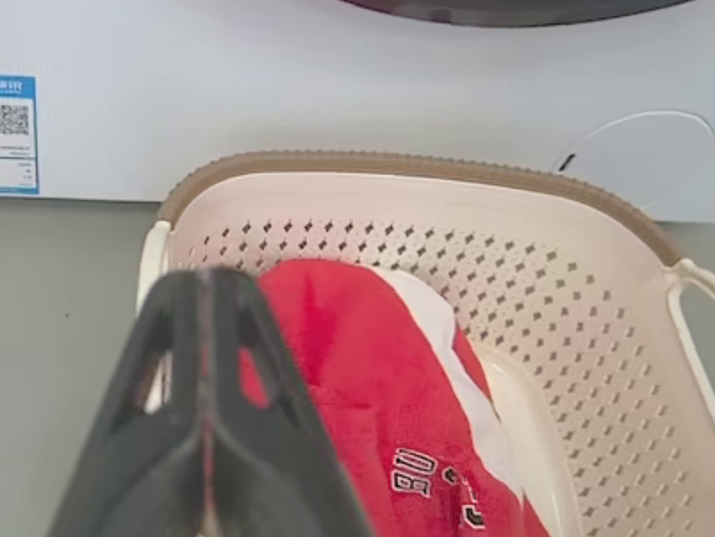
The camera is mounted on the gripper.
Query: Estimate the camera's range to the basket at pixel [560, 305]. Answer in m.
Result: around 0.566 metres
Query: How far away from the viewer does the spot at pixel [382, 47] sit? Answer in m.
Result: around 0.498 metres
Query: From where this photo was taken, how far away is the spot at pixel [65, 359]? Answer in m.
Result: around 0.529 metres
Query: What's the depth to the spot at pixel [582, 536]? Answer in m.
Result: around 0.542 metres
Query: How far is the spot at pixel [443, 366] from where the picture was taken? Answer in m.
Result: around 0.528 metres
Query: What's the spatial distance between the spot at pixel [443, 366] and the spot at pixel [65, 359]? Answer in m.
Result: around 0.229 metres
